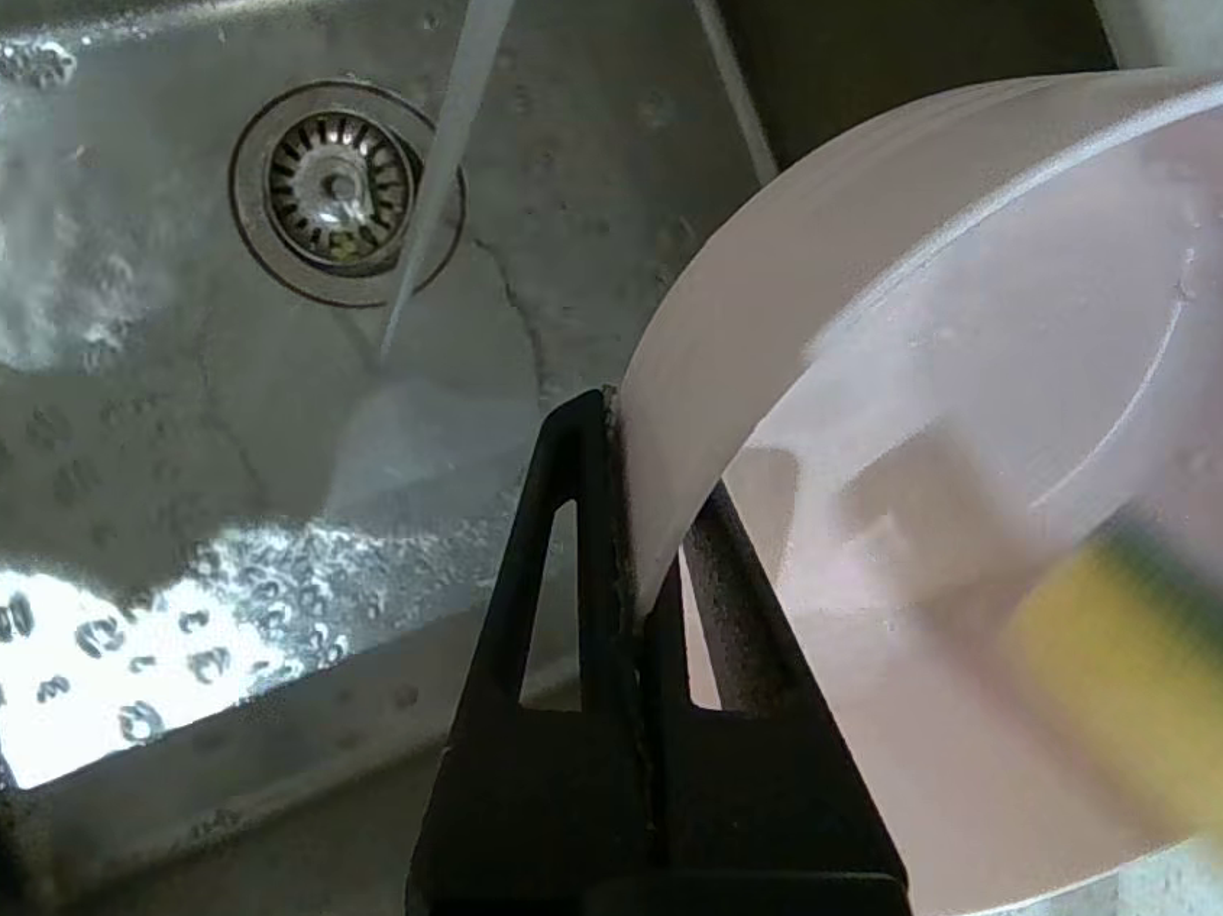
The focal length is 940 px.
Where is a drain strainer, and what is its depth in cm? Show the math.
Pixel: (326, 165)
Endpoints: (299, 291), (346, 82)
Size in the image = √((346 − 299)² + (291 − 82)²) = 214 px
Actual size ≈ 11.6 cm
Depth = focal length × actual size ÷ size in the image = 940 × 11.6 ÷ 214 = 51.0 cm
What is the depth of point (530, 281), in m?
0.499
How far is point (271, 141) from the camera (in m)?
0.478
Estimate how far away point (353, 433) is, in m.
0.469
